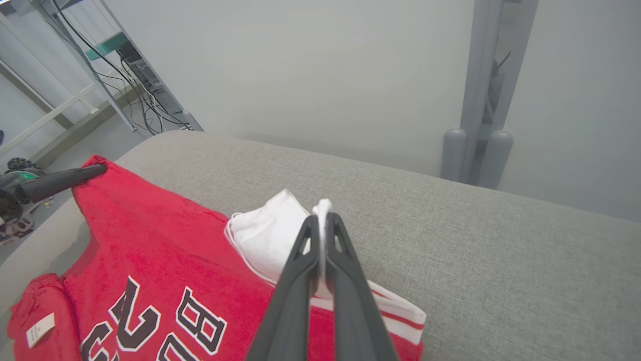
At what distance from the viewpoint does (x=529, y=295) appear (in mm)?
181

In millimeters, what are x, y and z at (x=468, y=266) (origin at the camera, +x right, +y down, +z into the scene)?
(125, 55, 206)

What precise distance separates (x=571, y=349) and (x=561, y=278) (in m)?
0.053

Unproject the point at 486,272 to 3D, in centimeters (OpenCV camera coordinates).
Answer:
(13.6, 5.9, 19.9)

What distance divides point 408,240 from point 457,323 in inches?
3.07

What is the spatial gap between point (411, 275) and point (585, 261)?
0.132 metres

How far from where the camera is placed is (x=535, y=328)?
0.166 meters

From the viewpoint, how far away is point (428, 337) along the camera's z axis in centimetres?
17.7

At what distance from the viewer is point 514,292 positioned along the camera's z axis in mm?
185

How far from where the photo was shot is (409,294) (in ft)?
0.660

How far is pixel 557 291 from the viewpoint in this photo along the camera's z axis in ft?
0.583

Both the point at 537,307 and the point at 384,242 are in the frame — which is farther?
the point at 384,242

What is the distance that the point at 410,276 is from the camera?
0.212 meters

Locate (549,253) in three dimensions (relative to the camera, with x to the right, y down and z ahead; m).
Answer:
(0.184, 0.042, 0.192)

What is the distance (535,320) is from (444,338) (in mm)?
66

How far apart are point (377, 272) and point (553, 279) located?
0.438 ft

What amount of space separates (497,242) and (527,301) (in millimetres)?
51

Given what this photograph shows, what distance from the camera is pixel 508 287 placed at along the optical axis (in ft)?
0.618

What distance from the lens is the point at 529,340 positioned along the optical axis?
0.162m

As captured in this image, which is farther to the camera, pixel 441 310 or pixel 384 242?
pixel 384 242
